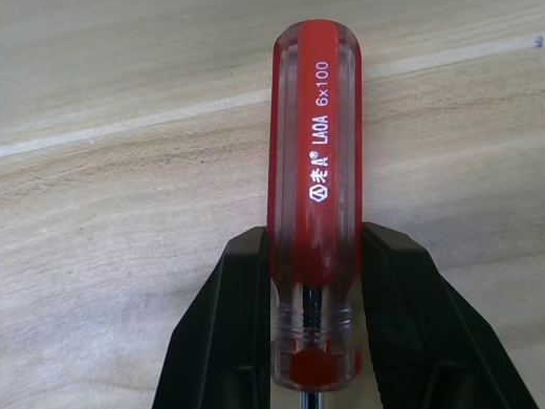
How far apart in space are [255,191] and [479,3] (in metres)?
0.089

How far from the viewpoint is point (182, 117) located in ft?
0.415

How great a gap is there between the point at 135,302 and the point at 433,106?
101 millimetres

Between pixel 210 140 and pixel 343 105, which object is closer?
pixel 343 105

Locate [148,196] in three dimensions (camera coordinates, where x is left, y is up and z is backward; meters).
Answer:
(0.036, 0.002, -0.122)

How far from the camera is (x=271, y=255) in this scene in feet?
0.316

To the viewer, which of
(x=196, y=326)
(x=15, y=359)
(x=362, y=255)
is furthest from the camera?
(x=15, y=359)

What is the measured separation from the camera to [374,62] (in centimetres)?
12.3

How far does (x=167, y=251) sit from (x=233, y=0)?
0.273ft

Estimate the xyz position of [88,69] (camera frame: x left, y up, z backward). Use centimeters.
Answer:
(6.0, 4.4, -13.6)

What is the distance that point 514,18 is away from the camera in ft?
0.396

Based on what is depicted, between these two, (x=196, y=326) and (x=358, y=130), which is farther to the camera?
(x=358, y=130)

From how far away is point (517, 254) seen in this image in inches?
4.18

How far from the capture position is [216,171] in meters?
0.121

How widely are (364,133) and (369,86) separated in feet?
0.050

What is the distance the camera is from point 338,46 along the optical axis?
0.103m

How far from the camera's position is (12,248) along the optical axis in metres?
0.124

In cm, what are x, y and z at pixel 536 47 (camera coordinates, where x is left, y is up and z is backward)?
(-7.7, 4.6, -11.8)

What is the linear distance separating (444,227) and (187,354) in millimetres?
78

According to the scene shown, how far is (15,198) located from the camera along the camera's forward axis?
0.128 m

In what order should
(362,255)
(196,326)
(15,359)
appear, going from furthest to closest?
(15,359) > (362,255) > (196,326)

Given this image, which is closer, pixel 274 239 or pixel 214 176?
pixel 274 239
